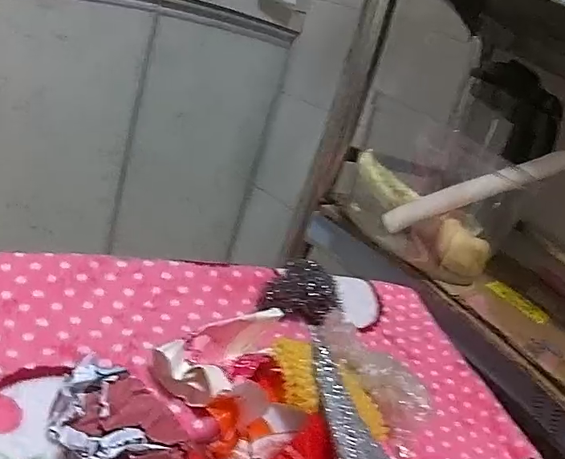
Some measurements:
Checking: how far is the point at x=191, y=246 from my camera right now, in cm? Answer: 121.3 cm.
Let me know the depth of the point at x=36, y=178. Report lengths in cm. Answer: 82.5 cm.
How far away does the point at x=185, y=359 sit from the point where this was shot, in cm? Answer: 26.1 cm.
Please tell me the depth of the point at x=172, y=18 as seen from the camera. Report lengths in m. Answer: 0.885 m.
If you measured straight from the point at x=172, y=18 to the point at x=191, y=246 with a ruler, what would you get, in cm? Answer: 56.5 cm.
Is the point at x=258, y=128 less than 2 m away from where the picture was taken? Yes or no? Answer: Yes.
